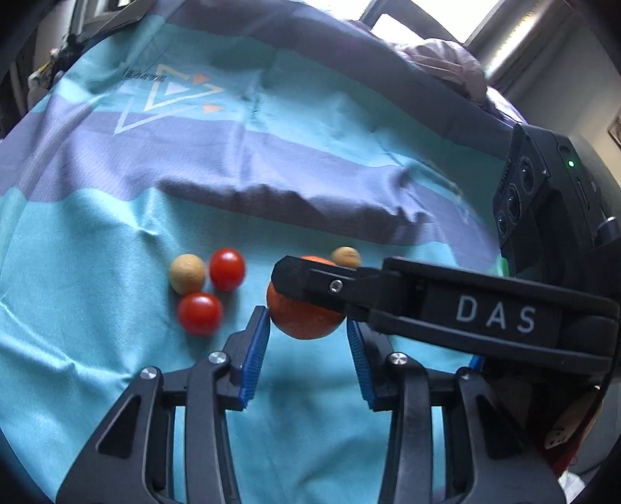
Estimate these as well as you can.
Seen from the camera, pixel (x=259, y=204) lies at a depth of 7.1 inches.
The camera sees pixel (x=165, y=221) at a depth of 5.6 inches.
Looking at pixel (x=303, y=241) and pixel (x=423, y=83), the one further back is pixel (x=423, y=83).
